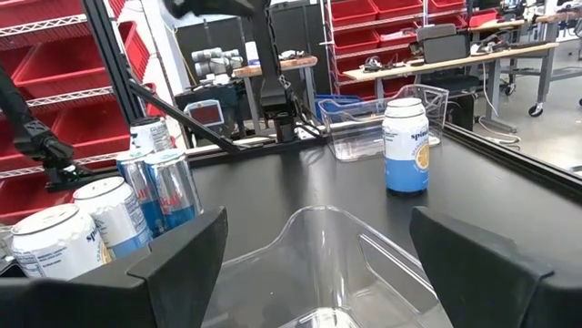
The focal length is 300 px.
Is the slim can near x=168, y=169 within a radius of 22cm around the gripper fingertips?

no

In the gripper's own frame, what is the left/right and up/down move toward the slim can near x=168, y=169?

left by 16.8cm, down by 8.2cm

